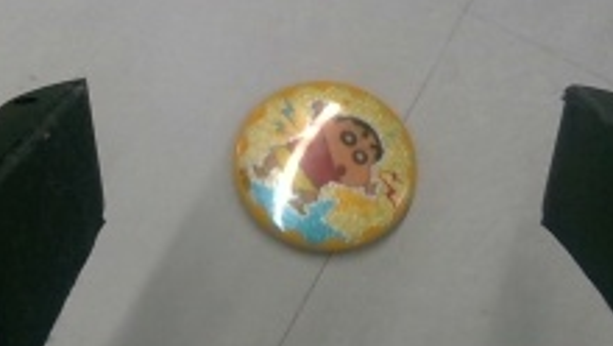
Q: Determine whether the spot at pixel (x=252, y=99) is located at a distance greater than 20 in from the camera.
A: no
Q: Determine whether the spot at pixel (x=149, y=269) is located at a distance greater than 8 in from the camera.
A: no
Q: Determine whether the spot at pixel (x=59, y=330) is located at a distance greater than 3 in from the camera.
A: yes
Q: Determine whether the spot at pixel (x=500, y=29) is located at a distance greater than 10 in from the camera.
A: no
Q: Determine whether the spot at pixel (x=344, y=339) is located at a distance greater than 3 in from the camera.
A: yes
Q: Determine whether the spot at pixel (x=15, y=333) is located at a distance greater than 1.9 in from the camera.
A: yes
